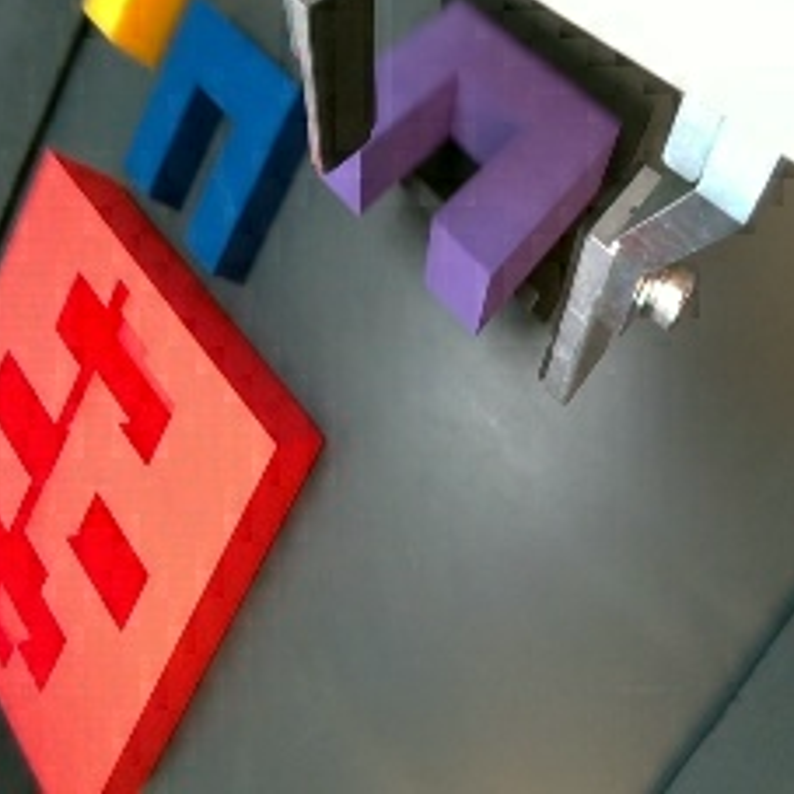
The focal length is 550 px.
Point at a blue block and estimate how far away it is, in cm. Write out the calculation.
Location: (211, 75)
Opposite edges: (149, 109), (292, 176)
Apparent size = sqrt((292 - 149)**2 + (176 - 109)**2) = 158 px
Real size ~ 10.4 cm
Distance = focal length * real size / apparent size = 550 * 10.4 / 158 = 36.2 cm
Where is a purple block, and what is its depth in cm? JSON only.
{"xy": [543, 148], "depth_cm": 23.9}
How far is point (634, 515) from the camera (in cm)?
27.0
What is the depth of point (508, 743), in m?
0.286
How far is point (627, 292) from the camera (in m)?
0.107
